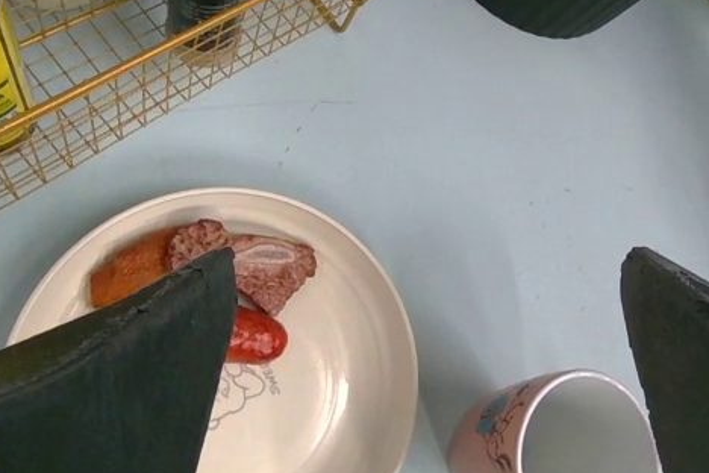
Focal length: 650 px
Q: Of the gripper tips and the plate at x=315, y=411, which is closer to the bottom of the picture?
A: The plate at x=315, y=411 is nearer the bottom of the picture than the gripper tips.
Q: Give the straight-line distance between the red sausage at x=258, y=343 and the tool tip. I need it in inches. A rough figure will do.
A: The fingertips are 8in from the red sausage at x=258, y=343.
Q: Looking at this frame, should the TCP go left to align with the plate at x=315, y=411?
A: yes
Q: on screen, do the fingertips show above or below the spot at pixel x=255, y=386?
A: In the picture, the fingertips are above the spot at pixel x=255, y=386.
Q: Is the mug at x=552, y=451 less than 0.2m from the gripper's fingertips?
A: no
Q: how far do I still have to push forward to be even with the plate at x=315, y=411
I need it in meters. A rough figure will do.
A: 0.05m or so.
